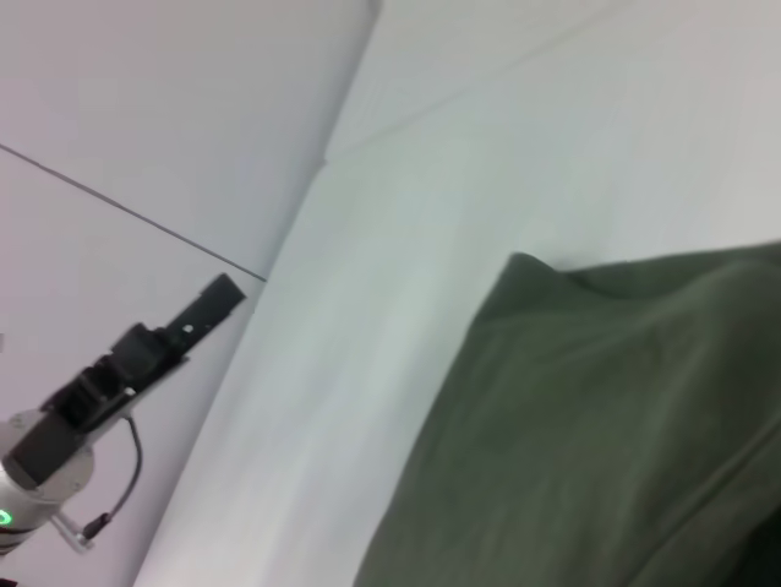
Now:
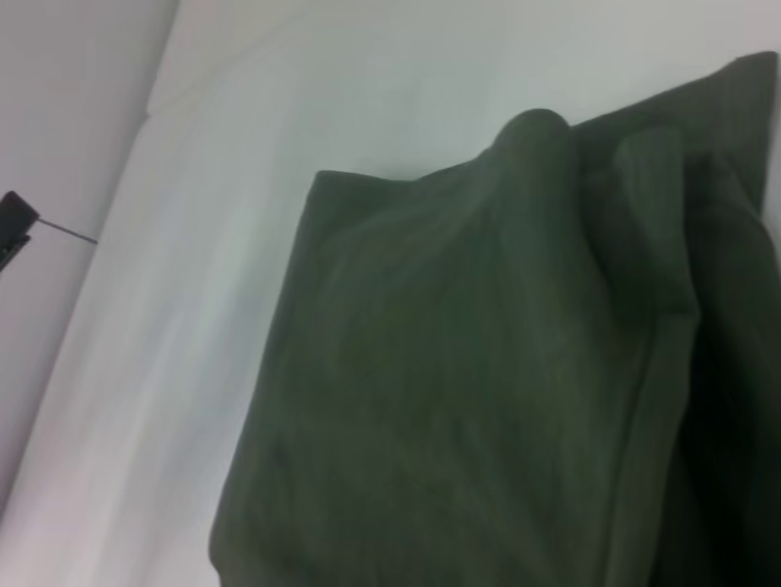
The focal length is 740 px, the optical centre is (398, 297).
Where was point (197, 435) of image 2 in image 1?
[368, 504]
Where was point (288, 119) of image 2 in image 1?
[482, 180]
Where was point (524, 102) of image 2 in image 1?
out of view
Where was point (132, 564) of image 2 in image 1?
out of view
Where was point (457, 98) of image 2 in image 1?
[703, 179]
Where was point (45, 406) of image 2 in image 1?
[203, 436]
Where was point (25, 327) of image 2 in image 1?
[191, 357]
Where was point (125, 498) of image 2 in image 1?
[284, 554]
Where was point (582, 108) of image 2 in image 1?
out of view
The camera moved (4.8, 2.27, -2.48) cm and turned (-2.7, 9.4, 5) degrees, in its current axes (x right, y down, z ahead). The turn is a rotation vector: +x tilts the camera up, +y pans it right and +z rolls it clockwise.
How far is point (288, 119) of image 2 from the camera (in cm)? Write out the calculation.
Same point in image 1: (482, 180)
Lens distortion: small
With the camera's turn undone = (482, 180) rotated by (2.7, -9.4, -5) degrees = (348, 143)
Parallax in x = 348 - 288 = 60 px
Pixels from centre = 348 - 398 = -50 px
Depth = (focal length × move right - pixels from centre × move ahead) / parallax = (740 × 4.8 - (-50) × (-2.48)) / 60 = (3552 - 124) / 60 = 3428 / 60 = 57.1 cm
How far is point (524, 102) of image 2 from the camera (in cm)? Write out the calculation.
Same point in image 1: out of view, so can't triangulate
Depth by eye ≈ 35.3 cm
